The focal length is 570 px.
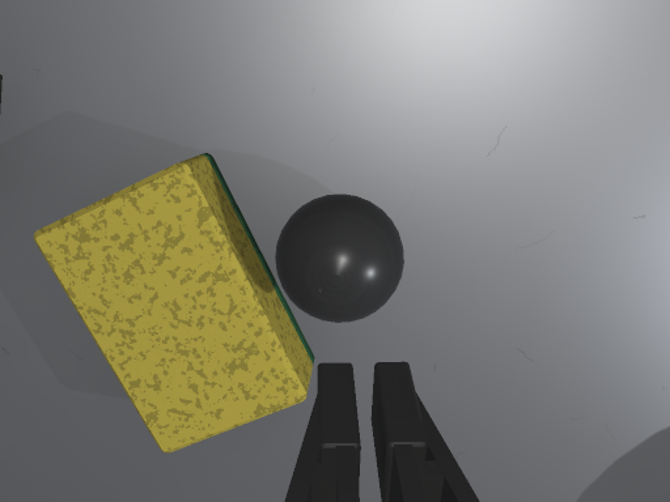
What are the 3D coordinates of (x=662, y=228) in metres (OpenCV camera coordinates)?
(0.125, -0.009, 0.219)

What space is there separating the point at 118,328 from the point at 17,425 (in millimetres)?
99

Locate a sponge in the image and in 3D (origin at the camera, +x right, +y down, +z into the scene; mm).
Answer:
(181, 303), at (-54, 19, 202)

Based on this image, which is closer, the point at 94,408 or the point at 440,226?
the point at 440,226

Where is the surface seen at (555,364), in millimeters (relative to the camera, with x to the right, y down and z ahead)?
(91, 47, 236)

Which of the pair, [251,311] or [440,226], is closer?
[251,311]

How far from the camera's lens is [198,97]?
0.709ft

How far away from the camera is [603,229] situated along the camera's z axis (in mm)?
220

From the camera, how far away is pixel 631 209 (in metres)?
0.22

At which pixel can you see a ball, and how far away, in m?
[339,258], 0.182 m

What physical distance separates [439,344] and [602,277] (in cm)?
6.9

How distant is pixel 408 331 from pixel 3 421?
0.19m

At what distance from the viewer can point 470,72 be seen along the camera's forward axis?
20.8 centimetres

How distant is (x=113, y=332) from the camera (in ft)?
0.68

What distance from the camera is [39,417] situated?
25.8cm

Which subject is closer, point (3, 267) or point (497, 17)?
point (497, 17)

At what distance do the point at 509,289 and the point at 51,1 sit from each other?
205mm

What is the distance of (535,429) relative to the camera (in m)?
0.24

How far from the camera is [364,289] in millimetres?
186
